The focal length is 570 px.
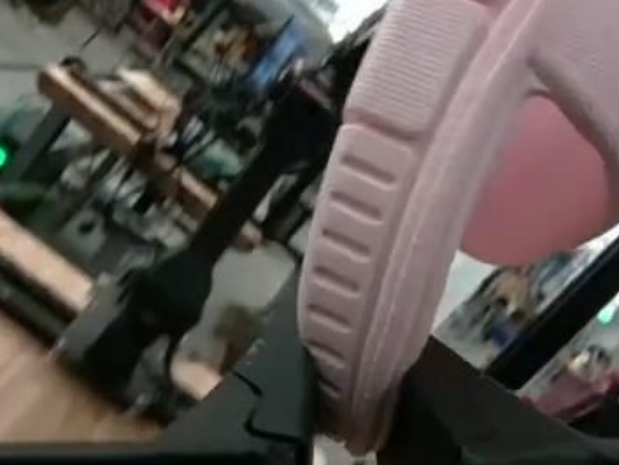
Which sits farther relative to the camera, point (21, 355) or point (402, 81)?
point (21, 355)

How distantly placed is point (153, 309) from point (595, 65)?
1.981ft

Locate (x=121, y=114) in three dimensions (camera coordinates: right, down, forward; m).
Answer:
(-0.590, -0.369, 1.768)

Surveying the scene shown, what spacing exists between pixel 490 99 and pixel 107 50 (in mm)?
5068

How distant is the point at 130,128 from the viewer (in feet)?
5.70

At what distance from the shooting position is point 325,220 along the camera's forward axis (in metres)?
0.08

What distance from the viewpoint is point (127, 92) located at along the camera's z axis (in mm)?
1957

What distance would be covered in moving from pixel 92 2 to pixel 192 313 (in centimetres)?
476.6

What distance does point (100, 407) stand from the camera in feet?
2.02

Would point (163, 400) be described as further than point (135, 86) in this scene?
No

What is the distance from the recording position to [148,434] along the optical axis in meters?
0.64

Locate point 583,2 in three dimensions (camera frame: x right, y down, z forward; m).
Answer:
(0.036, -0.031, 0.076)

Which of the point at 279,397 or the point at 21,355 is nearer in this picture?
the point at 279,397

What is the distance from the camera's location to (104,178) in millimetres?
2533

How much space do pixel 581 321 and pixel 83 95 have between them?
1510mm

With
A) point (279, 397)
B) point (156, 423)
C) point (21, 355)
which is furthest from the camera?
point (156, 423)

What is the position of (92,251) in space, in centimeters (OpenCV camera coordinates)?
(-91.9, 8.1, 237.6)

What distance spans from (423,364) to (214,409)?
0.03m

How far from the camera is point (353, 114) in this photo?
78mm

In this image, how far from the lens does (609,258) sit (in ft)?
2.02

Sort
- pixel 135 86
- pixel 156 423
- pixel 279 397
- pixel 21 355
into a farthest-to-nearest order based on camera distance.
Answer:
pixel 135 86
pixel 156 423
pixel 21 355
pixel 279 397

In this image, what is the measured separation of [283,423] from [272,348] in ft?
0.07

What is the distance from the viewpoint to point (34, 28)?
4918 millimetres
